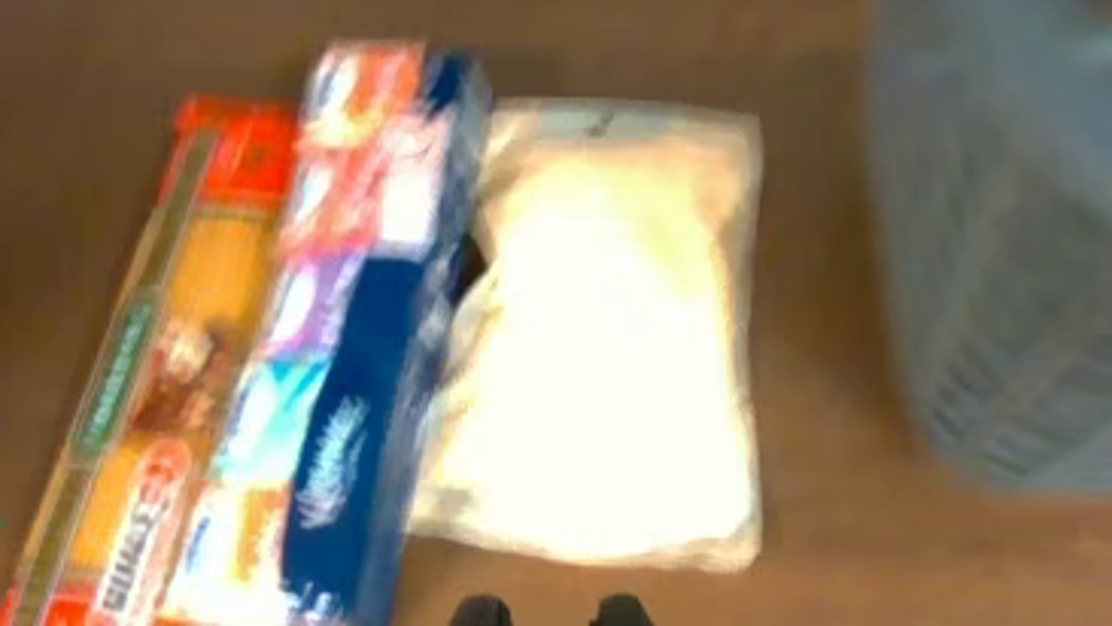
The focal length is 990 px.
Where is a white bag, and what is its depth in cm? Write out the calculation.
Pixel: (593, 448)
Opposite edges: (457, 321), (742, 343)
Apparent size = sqrt((742 - 457)^2 + (343 - 321)^2) = 286 px
Physical size: about 13.0 cm
Depth = focal length * physical size / apparent size = 990 * 13.0 / 286 = 45.0 cm
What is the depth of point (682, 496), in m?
0.41
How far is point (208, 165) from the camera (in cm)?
48.4
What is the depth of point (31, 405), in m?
0.47
